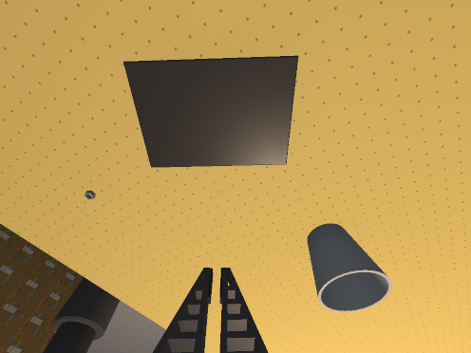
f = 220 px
<question>Are my finger tips less than 80 mm off from the nut at (89, 193)? Yes or no?</question>
<answer>no</answer>
<question>How far must I translate sideways so my jaws align with the cup at (340, 261)?</question>
<answer>right 122 mm</answer>
<question>Which way should the end effector shift to line up with pixel (311, 187), left or right?</question>
<answer>right</answer>
<question>Looking at the gripper, is pixel (309, 220) off to its left or its right?</question>
<answer>right</answer>
<question>How would you describe where the box at (215, 109) is, relative to the fingers, on all three gripper axes?</question>
<answer>left 2 mm, up 88 mm, forward 72 mm</answer>
<question>Forward gap along the tool axis between gripper tips and the cup at (340, 261)?</question>
<answer>60 mm</answer>
